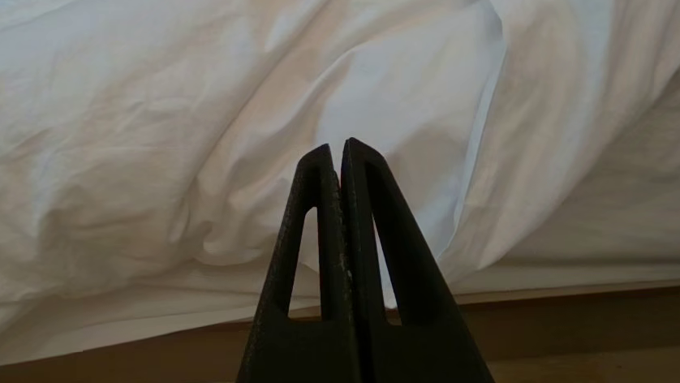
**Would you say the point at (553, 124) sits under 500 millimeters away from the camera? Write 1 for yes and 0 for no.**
1

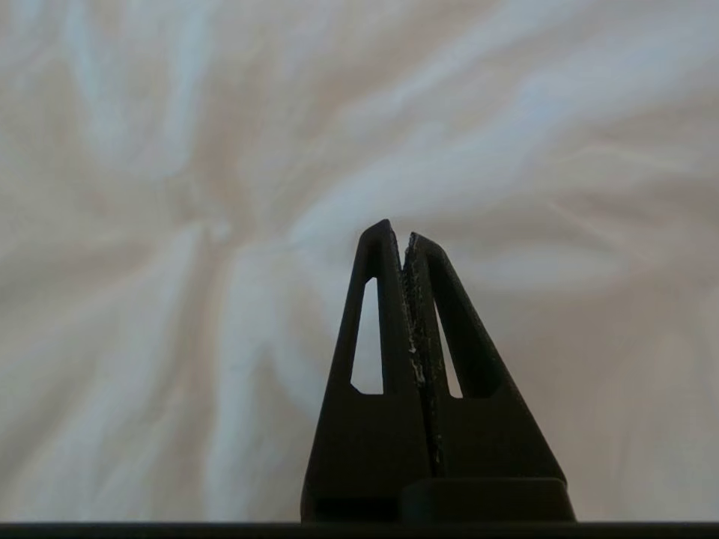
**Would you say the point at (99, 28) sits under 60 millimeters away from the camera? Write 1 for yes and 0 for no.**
0

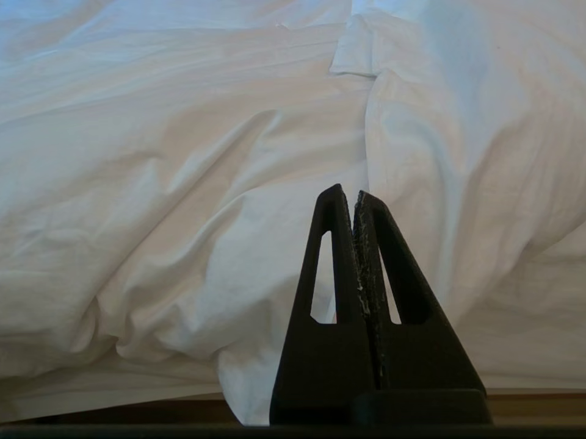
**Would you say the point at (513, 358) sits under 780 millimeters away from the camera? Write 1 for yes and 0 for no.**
1

